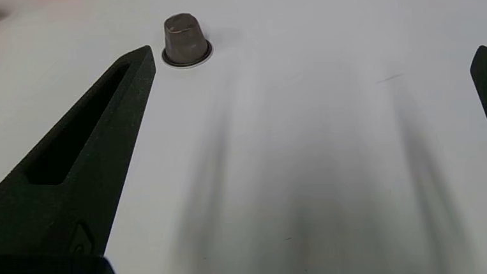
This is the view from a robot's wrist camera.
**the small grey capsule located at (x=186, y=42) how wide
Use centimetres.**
3.2 centimetres

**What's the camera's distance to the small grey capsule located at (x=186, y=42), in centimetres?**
28.3 centimetres

